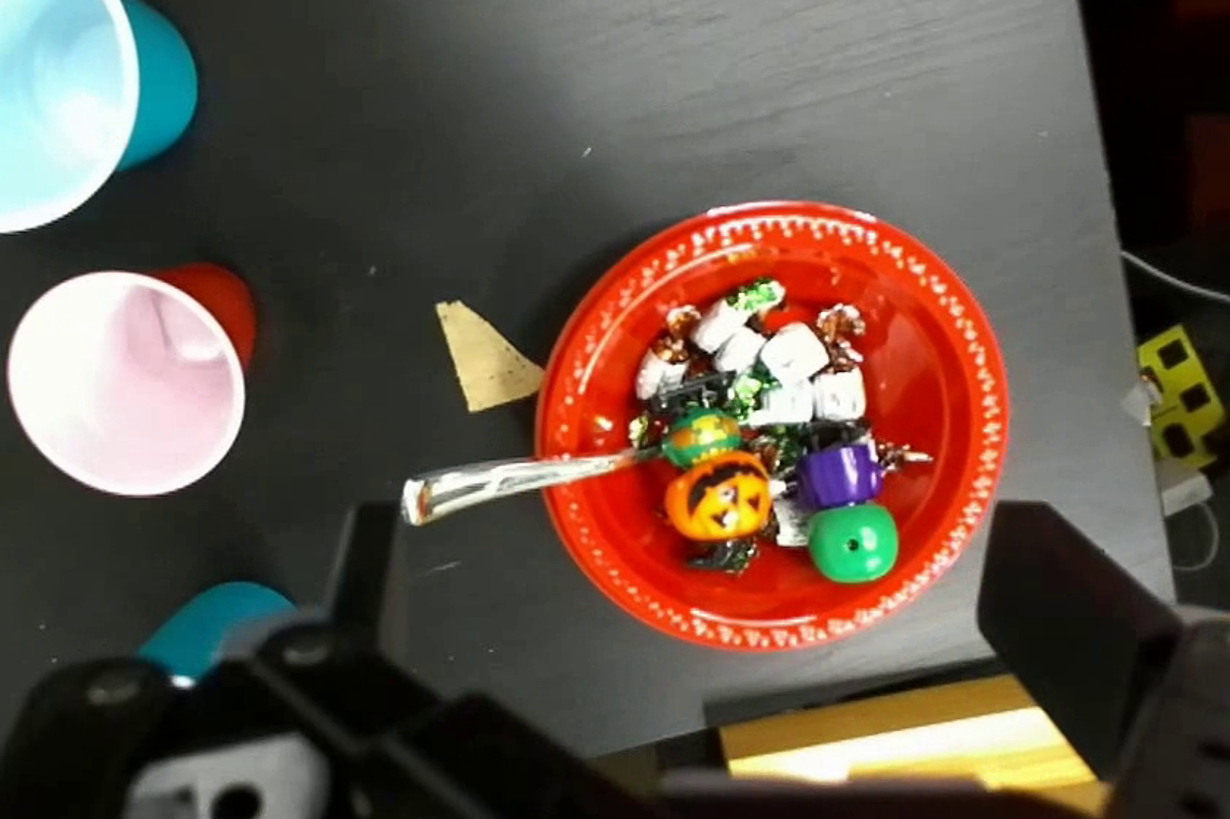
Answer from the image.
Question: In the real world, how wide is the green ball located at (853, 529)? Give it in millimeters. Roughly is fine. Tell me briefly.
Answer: Somewhere near 32 millimetres.

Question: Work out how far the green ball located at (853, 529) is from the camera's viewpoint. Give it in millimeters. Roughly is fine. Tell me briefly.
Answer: Around 409 millimetres.

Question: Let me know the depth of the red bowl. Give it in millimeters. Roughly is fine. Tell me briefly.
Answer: The depth is 393 millimetres.

